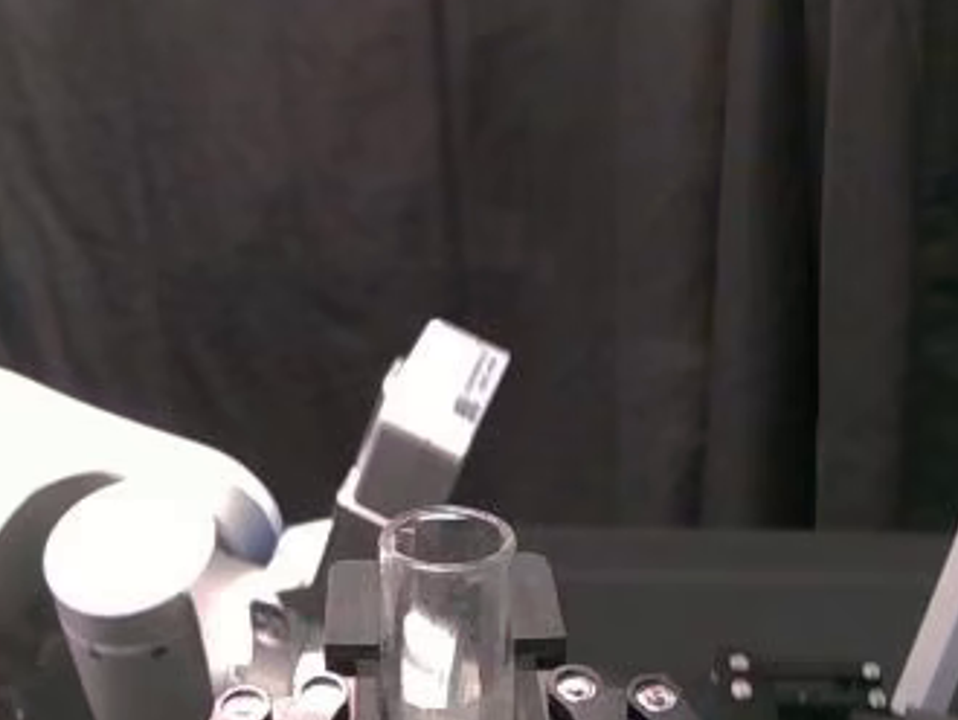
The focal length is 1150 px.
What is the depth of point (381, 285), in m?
1.266
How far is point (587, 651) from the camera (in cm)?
59.9
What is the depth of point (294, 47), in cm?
124.8
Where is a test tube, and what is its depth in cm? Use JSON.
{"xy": [448, 640], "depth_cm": 14.6}
